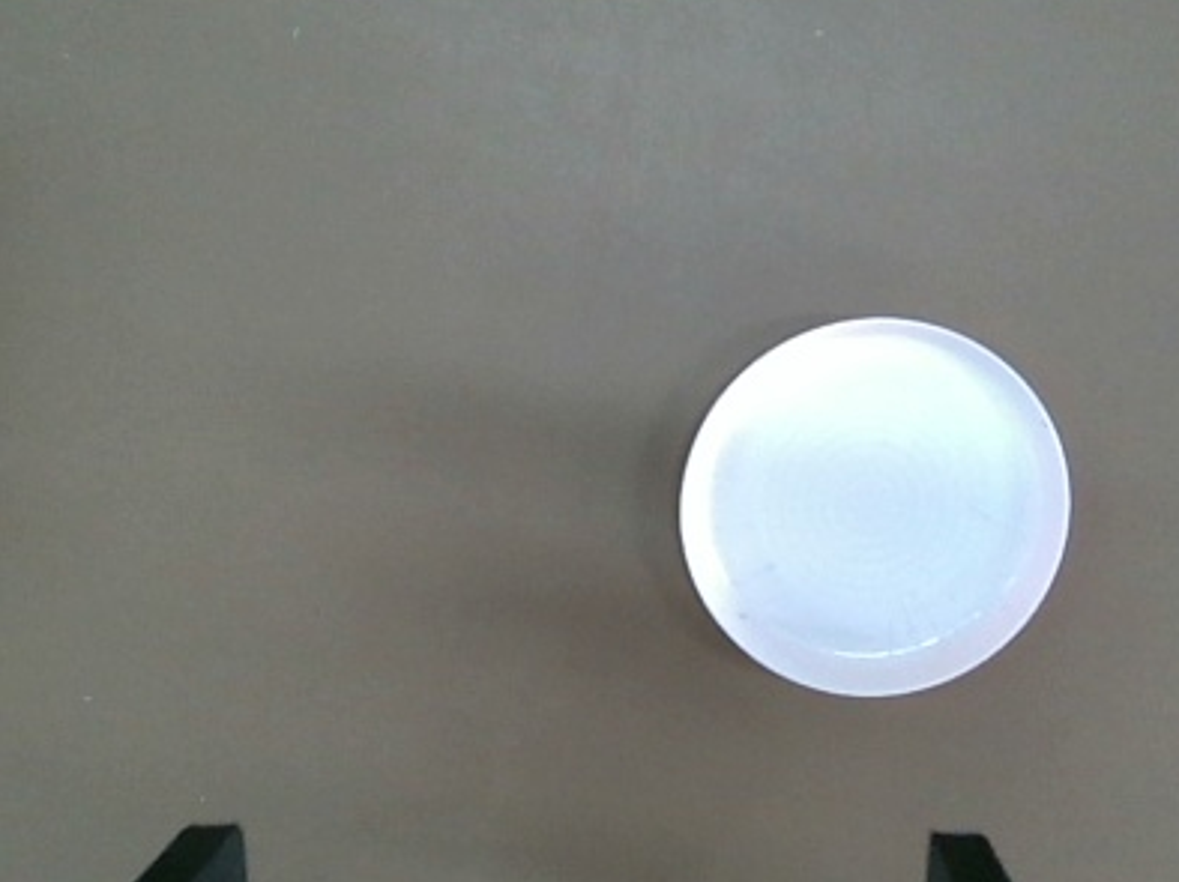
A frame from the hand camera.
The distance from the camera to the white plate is 56.4 cm.
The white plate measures 18.5 cm across.
